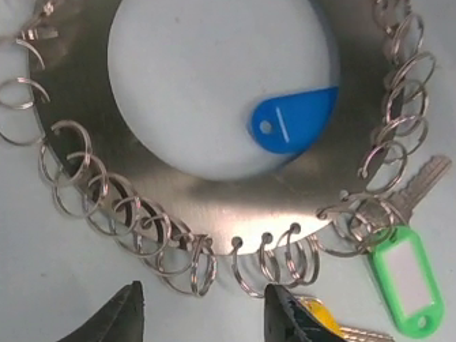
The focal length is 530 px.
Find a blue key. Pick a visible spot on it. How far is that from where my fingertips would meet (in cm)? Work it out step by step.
Where the fingertips would meet: pixel (200, 297), depth ≈ 14.9 cm
Blue key: pixel (291, 123), depth ≈ 20.4 cm
Forward = object depth - fingertip depth = 20.4 - 14.9 = 5.5 cm
Right of the fingertips ≈ 3.4 cm
Down from the fingertips ≈ -6.0 cm
Total distance = √(forward² + right² + down²) = √(5.5² + 3.4² + (-6.0)²) = 8.8 cm
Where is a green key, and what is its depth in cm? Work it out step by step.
Location: (407, 284)
Edges: (391, 239), (427, 336)
Size in pixels = √((427 - 391)² + (336 - 239)²) = 103 px
Actual size ≈ 4.4 cm
Distance from the camera = focal length · actual size / size in pixels = 530 · 4.4 / 103 = 22.6 cm
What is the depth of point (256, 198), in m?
0.204
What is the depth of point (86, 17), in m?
0.189
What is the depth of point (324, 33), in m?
0.209
